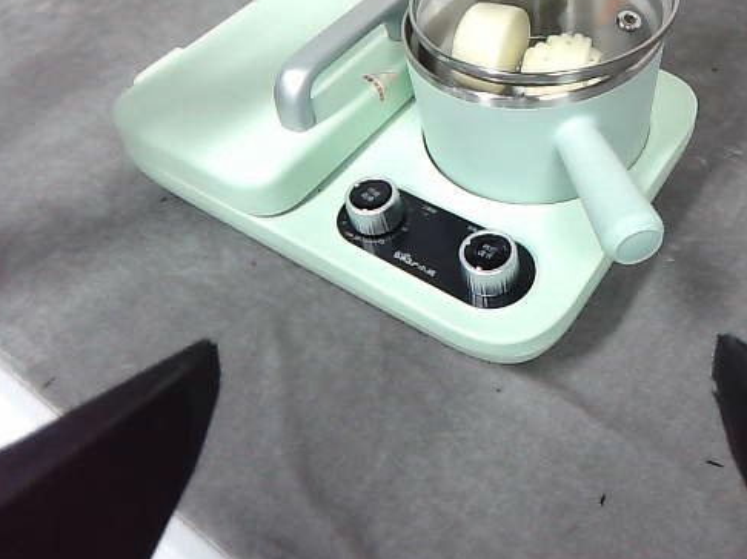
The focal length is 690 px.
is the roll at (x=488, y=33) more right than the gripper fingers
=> yep
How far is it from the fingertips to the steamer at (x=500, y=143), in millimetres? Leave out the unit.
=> 276
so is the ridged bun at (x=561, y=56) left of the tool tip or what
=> nope
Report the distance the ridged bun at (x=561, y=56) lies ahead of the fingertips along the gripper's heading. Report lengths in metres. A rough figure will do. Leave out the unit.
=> 0.32
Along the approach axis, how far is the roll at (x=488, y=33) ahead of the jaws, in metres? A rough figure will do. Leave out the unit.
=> 0.33
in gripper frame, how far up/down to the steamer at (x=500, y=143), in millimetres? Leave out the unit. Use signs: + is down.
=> 43
